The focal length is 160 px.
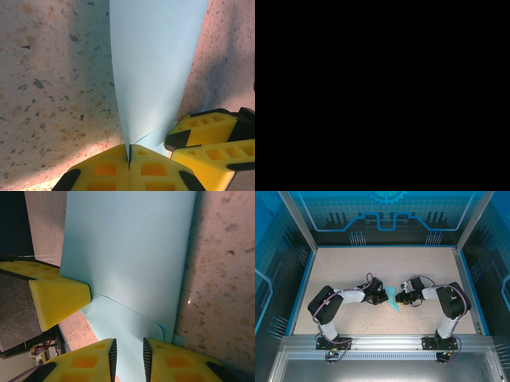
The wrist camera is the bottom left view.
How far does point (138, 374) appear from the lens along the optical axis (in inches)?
4.41

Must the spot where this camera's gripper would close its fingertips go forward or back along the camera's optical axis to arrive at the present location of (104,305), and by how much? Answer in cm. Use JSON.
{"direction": "forward", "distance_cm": 2.6}

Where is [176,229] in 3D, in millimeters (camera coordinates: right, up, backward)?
(21, 26, -67)

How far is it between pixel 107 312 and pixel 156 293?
0.051 metres

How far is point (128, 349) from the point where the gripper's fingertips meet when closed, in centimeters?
2.1

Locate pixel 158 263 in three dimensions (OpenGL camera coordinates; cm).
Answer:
(1.5, 1.2, -7.8)

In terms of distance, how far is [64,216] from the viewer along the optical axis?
200mm

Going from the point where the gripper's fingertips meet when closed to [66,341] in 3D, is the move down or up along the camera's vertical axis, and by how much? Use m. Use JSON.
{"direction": "down", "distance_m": 0.087}

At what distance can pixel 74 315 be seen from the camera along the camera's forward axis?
251 mm

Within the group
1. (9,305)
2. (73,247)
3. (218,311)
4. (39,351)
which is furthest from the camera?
(39,351)

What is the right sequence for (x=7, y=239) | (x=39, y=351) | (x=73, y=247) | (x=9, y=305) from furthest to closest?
(x=7, y=239), (x=39, y=351), (x=73, y=247), (x=9, y=305)

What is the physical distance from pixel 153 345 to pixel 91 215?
3.58 inches

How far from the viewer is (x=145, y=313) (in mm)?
92

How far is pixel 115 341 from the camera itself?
0.288ft

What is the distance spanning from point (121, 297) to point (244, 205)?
76 millimetres

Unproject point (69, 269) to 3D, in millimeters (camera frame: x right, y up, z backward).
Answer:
(-47, 15, -125)

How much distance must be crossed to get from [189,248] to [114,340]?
2.39 inches

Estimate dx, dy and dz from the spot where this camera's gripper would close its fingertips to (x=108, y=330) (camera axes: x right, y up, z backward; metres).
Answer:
(-0.017, 0.001, -0.032)

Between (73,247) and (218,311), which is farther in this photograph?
(73,247)

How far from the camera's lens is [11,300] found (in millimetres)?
94

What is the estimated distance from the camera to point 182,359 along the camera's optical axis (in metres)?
0.067

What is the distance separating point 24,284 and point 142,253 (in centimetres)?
7.1

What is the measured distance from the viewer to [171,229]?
2.72 inches

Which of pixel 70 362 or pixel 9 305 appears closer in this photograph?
pixel 70 362

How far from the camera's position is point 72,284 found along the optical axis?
0.355 ft

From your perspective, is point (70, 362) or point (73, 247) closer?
point (70, 362)

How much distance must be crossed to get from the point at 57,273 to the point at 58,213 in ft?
0.462
